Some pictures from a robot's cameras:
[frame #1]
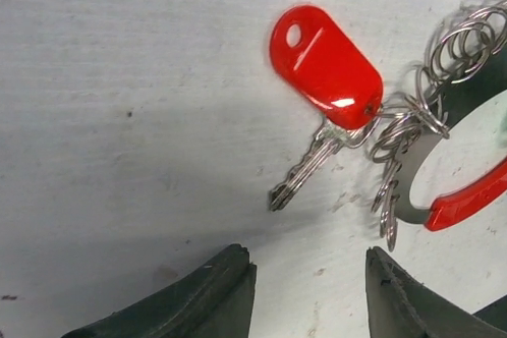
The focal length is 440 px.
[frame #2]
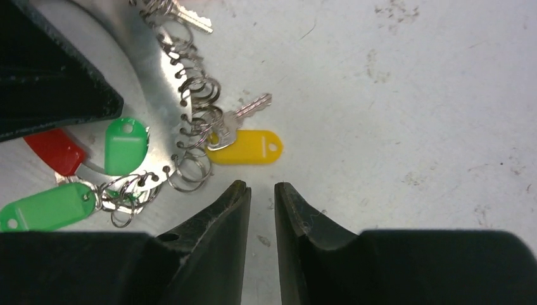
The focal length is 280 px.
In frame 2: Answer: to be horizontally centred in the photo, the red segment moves right.
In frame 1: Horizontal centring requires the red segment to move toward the left.
